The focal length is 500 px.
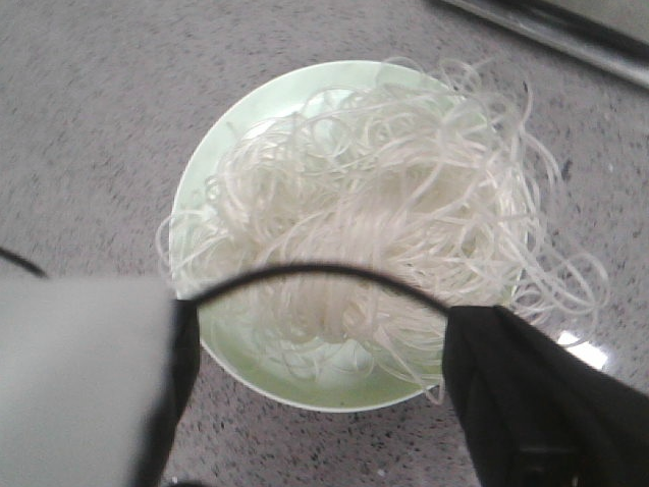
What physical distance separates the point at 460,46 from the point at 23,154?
0.287m

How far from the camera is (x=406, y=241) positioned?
7.69 inches

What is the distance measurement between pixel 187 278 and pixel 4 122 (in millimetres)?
192

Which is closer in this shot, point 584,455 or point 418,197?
point 584,455

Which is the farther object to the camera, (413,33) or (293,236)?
(413,33)

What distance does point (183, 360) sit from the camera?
105 mm

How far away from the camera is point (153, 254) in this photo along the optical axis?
295 millimetres

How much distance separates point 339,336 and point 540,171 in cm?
13.8

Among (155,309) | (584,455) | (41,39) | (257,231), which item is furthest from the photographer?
(41,39)

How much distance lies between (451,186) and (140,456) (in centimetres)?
15.8

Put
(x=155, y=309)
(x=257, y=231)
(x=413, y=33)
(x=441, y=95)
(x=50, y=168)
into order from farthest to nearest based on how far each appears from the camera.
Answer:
(x=50, y=168), (x=413, y=33), (x=441, y=95), (x=257, y=231), (x=155, y=309)

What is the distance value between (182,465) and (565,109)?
274mm

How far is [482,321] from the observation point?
103 mm

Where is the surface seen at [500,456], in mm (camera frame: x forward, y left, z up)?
(80, -28, -33)

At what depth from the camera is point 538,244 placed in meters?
0.250

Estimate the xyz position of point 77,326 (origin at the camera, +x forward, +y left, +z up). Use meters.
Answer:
(0.115, 0.056, -0.019)

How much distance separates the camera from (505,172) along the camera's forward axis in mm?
216

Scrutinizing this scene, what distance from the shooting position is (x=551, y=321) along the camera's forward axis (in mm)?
244

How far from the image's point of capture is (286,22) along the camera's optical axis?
313mm

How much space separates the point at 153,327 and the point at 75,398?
22 mm

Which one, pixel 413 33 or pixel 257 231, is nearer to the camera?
pixel 257 231

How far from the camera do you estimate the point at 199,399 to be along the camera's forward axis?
27.0 cm

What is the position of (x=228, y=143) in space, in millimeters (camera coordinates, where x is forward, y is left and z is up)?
(288, 56, 58)
